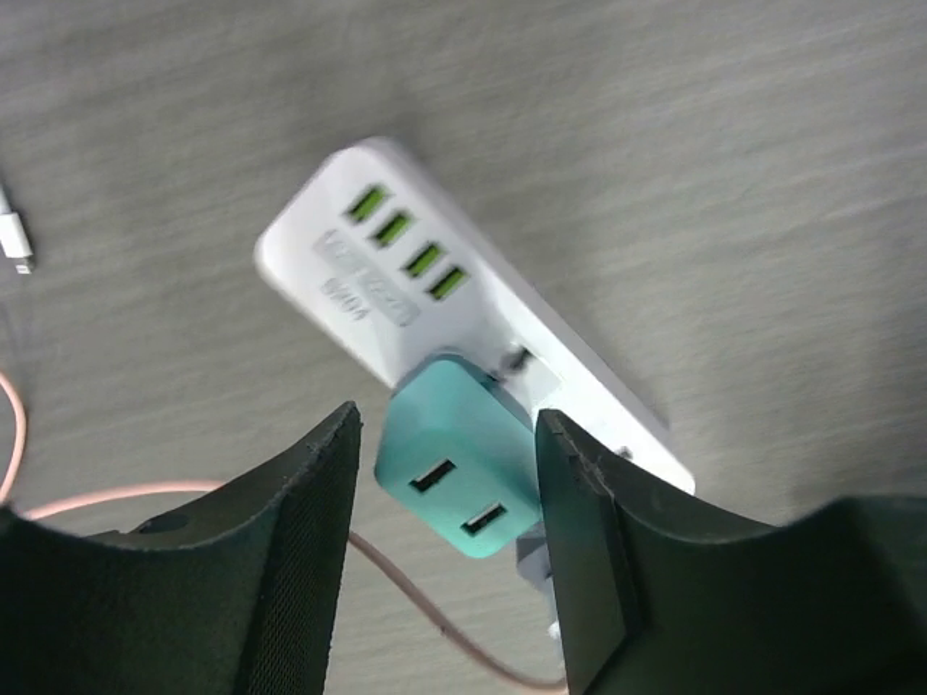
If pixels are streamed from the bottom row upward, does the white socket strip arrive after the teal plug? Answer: yes
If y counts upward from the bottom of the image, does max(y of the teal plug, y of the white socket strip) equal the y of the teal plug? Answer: no
